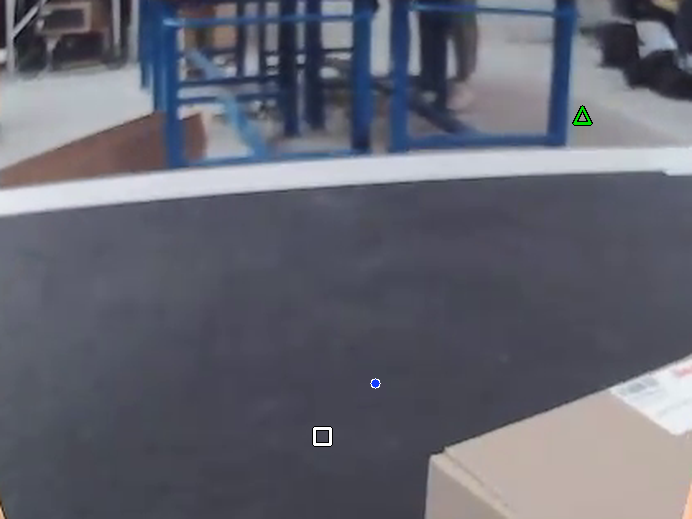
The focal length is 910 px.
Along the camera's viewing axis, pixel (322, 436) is 0.52 meters out.
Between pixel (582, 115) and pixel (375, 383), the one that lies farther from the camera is pixel (582, 115).
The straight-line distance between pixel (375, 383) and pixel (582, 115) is 4.57 meters.
